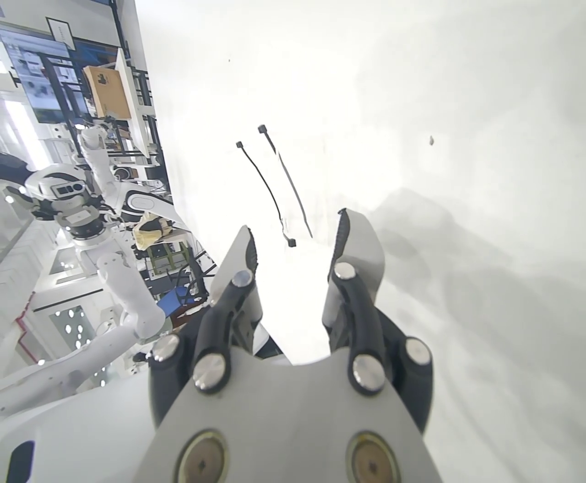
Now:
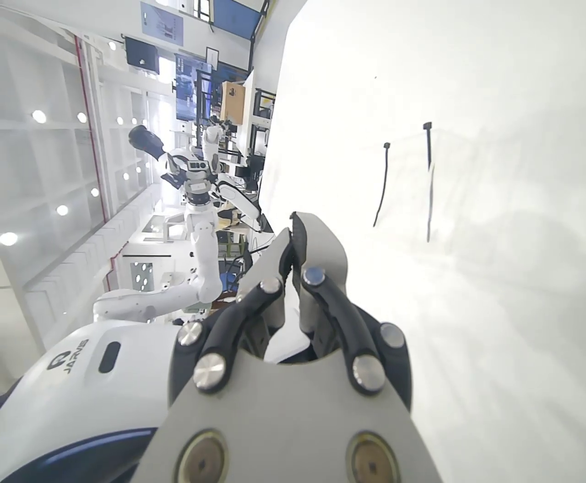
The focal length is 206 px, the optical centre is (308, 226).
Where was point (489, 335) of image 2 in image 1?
hidden
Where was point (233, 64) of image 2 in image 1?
[97, 40]
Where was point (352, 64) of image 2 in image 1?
[205, 44]
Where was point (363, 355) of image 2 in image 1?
on the gripper
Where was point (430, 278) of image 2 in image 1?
[323, 271]
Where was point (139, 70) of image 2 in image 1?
out of view
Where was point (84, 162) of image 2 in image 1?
out of view
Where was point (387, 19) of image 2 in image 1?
out of view
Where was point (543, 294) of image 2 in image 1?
[389, 275]
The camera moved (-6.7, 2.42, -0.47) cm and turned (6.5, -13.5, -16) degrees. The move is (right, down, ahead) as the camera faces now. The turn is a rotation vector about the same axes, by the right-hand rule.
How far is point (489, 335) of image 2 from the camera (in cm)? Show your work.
Match in image 1: hidden, so can't triangulate
Depth ≈ 14.0 cm
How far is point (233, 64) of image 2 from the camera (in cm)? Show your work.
Match in image 1: (97, 40)
Lens distortion: small
Without the rotation = (97, 40) rotated by (-6.5, 13.5, 16) degrees = (231, 69)
Shift in y = 69 − 64 = 5 px, too small to triangulate
Depth ≈ 423.8 cm
